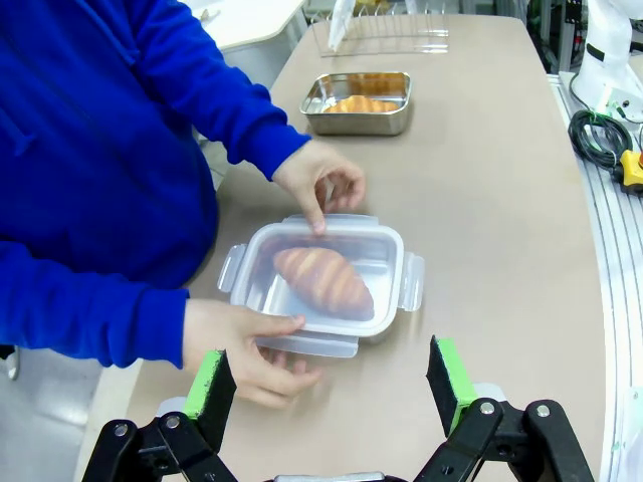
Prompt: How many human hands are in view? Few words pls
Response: Two hands

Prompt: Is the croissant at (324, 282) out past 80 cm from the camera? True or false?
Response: false

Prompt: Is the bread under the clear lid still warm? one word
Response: Unknown

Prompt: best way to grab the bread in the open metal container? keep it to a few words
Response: Gently, without squashing it

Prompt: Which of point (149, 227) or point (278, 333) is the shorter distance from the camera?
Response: point (278, 333)

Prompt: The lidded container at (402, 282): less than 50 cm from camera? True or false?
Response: true

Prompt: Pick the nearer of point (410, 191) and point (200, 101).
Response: point (200, 101)

